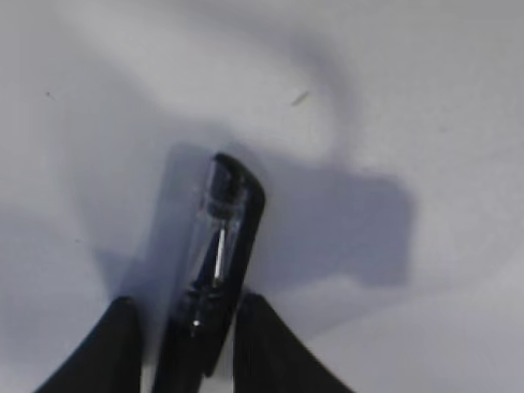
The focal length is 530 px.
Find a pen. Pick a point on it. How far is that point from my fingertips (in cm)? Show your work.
Where the fingertips would meet: at (184, 312), depth ≈ 12.1 cm
Pen: at (233, 200), depth ≈ 10.4 cm
Ahead = object depth − fingertip depth = 10.4 − 12.1 = -1.7 cm
Right of the fingertips ≈ 1.0 cm
Down from the fingertips ≈ -2.6 cm
Total distance = √(ahead² + right² + down²) = √((-1.7)² + 1.0² + (-2.6)²) = 3.3 cm
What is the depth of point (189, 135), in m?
0.102
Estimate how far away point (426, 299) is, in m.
0.112
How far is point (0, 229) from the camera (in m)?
0.109
